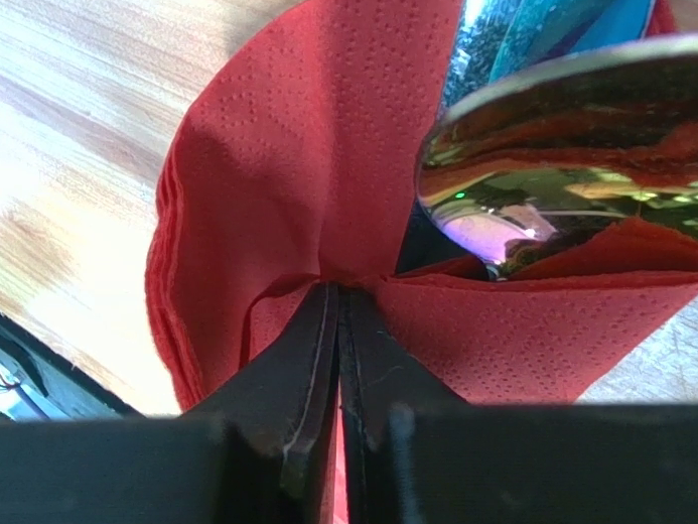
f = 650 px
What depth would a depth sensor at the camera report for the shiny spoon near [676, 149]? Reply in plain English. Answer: Close to 7.5 centimetres.
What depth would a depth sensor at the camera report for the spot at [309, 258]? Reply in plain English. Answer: Close to 12.9 centimetres.
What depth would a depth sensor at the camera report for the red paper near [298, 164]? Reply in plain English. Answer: Close to 11.4 centimetres.
